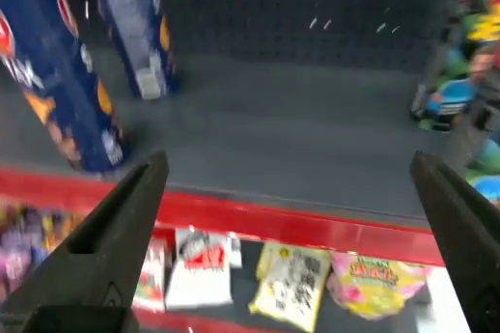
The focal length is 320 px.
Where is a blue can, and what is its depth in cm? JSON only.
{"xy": [29, 27], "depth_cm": 22.1}
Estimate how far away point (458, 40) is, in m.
0.318
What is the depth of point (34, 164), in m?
0.360
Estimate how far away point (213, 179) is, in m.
0.329
